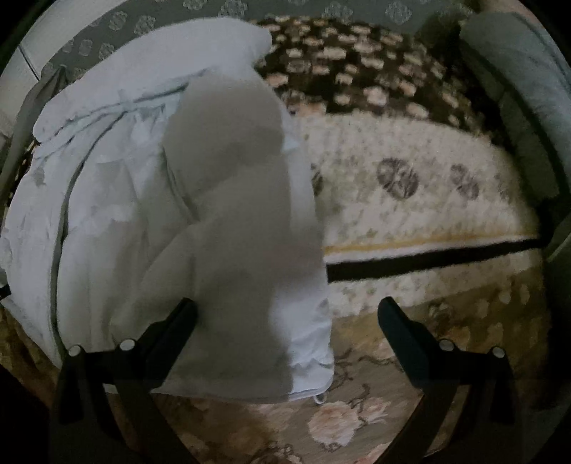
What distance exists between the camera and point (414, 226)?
0.182m

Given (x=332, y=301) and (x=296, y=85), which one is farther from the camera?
(x=296, y=85)

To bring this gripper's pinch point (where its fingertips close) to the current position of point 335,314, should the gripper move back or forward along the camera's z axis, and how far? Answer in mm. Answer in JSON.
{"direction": "forward", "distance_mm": 33}

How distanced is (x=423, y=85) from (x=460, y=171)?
0.192 meters

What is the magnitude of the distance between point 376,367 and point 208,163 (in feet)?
0.679

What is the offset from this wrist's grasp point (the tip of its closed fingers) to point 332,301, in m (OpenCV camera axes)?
(0.036, 0.015, 0.037)

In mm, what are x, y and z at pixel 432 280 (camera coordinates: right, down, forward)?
(134, 41, 165)

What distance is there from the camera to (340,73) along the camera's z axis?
0.259m

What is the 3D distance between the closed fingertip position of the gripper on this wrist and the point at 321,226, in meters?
0.078

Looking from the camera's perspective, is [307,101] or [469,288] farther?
[307,101]

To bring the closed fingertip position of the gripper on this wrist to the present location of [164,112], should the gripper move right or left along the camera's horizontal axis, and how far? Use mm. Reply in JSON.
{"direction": "left", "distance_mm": 151}

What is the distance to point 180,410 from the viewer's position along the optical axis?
136 mm

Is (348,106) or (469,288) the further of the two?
(348,106)

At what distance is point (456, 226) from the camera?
0.590 ft

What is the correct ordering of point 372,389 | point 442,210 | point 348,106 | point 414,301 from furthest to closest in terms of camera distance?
point 348,106 > point 442,210 > point 414,301 > point 372,389

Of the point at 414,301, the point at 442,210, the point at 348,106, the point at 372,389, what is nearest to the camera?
the point at 372,389

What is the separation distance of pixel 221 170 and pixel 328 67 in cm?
27.2

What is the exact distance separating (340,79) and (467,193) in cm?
23.2

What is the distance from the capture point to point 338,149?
21.1 cm

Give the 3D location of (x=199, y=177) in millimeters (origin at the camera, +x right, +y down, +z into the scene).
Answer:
(-63, -43, 150)

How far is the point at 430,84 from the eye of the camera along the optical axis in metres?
0.261

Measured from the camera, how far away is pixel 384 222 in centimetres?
18.4

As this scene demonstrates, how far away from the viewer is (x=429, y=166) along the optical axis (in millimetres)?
203

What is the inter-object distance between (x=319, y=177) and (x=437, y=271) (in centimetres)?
14.5

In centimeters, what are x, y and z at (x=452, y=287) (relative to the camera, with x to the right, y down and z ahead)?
(16.0, 5.0, 16.1)

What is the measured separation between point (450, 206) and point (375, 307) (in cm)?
14.0

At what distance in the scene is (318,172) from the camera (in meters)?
0.203
